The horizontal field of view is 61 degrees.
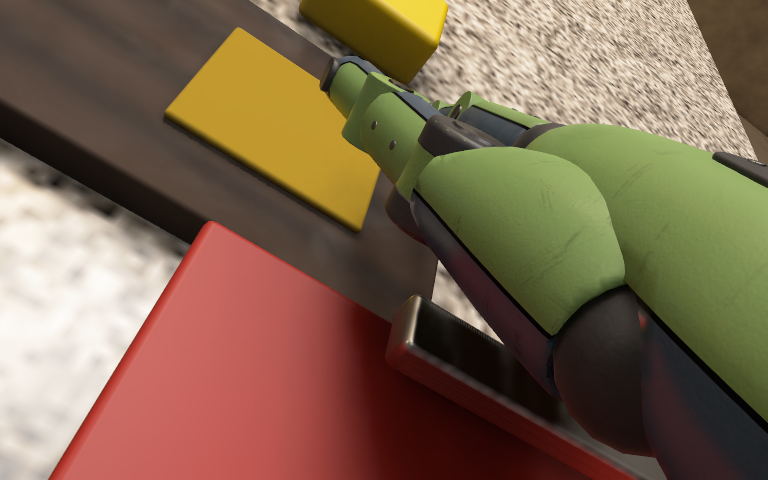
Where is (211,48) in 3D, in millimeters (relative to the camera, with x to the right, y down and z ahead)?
(-72, -80, 274)

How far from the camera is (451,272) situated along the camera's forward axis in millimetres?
109

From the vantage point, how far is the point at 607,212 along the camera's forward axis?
0.290 feet

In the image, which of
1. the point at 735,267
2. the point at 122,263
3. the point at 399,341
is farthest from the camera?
the point at 122,263

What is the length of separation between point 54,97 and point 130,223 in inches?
1.85

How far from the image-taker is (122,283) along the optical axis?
20.4 cm

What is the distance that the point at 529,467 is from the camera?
0.140m

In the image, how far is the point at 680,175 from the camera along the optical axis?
0.282ft

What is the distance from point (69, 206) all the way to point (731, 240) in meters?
0.197

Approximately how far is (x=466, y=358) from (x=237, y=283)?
5.0cm

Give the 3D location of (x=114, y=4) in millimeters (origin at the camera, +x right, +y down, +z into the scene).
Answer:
(-106, -92, 256)

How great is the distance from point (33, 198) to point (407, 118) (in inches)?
5.24

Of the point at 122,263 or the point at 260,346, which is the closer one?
the point at 260,346

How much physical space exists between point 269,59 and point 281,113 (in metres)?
0.033

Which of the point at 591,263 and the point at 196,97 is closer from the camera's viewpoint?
the point at 591,263

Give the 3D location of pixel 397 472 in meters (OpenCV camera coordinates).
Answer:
(0.002, 0.043, 0.121)

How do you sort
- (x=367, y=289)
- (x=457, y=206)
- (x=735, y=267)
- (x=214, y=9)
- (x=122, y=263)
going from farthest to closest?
(x=214, y=9) → (x=367, y=289) → (x=122, y=263) → (x=457, y=206) → (x=735, y=267)

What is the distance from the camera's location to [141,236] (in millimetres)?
218

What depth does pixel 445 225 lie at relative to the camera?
10.8cm

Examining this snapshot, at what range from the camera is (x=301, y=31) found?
35.1 centimetres

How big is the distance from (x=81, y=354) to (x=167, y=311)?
87 millimetres

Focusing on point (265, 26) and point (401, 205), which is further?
point (265, 26)

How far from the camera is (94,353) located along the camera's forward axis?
186 millimetres
